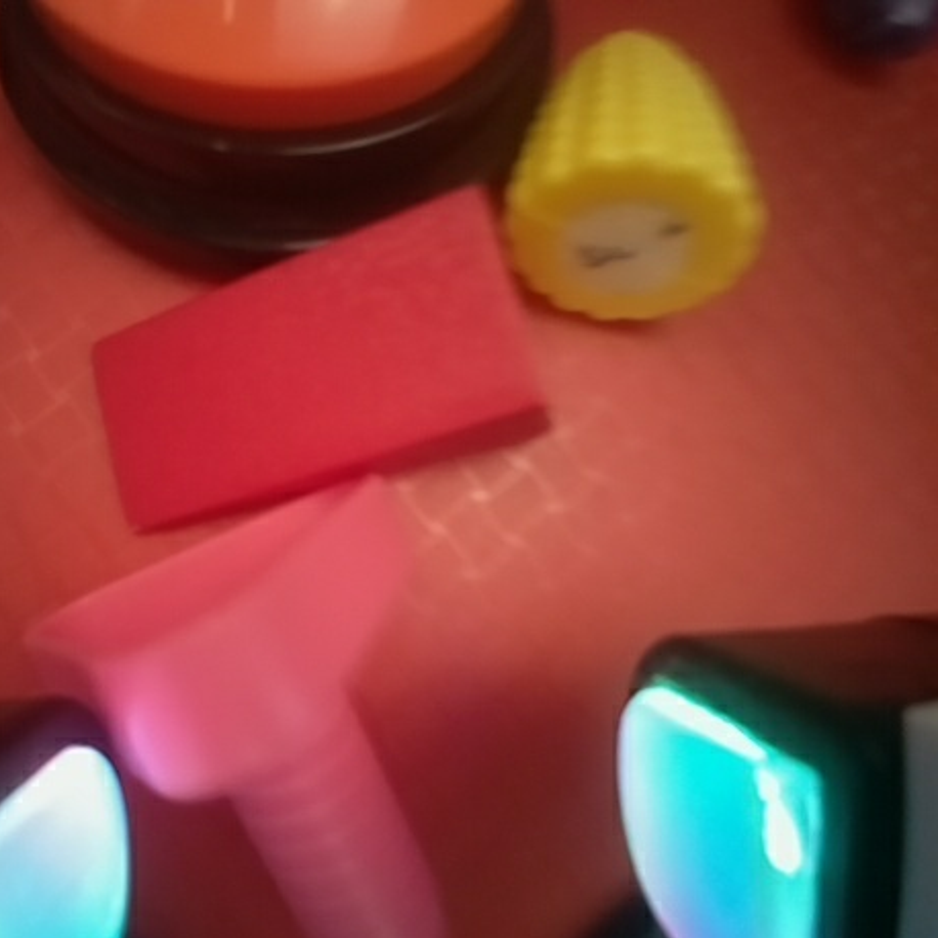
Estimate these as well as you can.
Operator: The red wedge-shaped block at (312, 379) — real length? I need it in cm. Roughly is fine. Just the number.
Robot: 6
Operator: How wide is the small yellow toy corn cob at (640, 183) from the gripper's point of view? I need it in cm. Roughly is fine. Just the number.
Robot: 3
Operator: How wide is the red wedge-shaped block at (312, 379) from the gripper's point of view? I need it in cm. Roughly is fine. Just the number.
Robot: 3
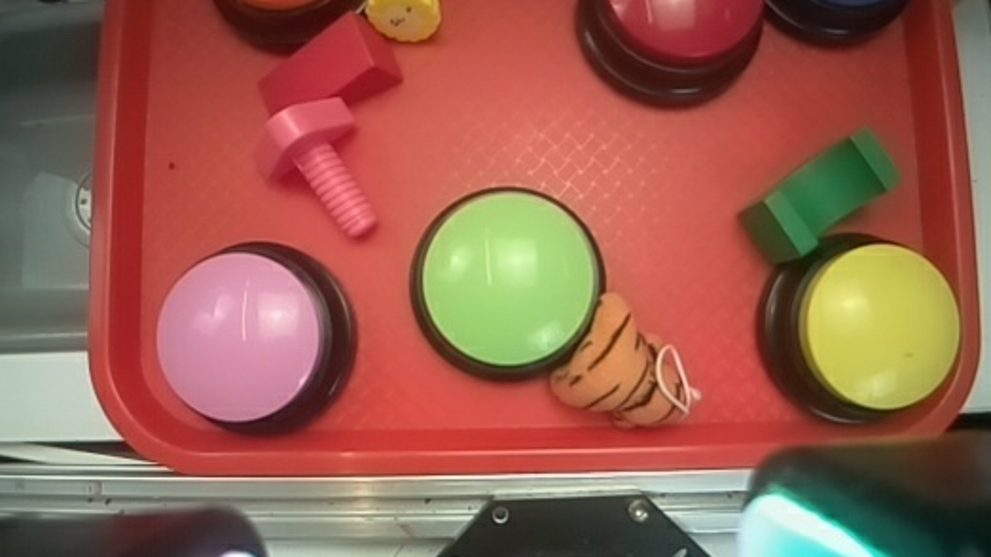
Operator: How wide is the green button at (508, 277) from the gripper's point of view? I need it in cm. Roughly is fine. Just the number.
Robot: 8
